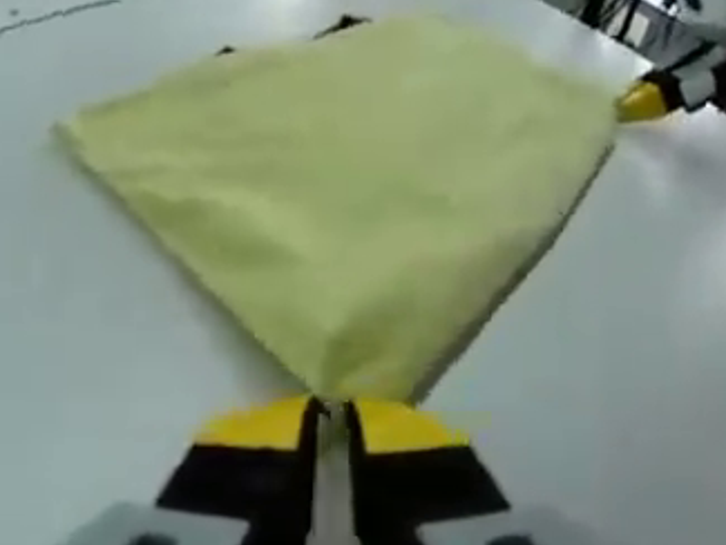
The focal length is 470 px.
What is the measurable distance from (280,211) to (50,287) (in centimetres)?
10.0

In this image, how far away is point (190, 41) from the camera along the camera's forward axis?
29.0cm

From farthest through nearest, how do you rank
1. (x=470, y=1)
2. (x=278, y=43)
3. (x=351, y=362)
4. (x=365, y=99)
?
(x=470, y=1) > (x=278, y=43) > (x=365, y=99) > (x=351, y=362)

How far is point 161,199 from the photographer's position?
17.8 centimetres

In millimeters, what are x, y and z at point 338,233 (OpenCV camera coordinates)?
(-10, -16, 195)

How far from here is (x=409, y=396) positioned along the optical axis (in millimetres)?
155

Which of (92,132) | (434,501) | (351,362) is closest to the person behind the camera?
(434,501)

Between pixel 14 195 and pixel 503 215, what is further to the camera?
pixel 503 215

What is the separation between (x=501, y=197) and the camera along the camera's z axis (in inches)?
9.40

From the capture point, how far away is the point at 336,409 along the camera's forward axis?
0.142 meters

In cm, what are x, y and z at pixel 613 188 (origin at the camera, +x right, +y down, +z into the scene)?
(16.8, -5.0, 28.0)

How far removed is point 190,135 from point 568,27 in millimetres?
588

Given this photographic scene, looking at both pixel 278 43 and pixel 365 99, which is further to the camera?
pixel 278 43

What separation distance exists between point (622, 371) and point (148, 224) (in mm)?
210

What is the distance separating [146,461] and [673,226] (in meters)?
0.323

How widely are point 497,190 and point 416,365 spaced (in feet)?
0.395

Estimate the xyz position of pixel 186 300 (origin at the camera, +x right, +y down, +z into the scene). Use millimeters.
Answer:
(-63, 11, 161)

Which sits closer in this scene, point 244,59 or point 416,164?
point 416,164

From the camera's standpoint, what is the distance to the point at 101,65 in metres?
0.249

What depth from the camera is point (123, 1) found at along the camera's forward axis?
0.326 meters

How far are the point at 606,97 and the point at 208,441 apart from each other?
0.450 m

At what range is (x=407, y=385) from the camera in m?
0.157

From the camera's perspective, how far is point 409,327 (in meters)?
0.171
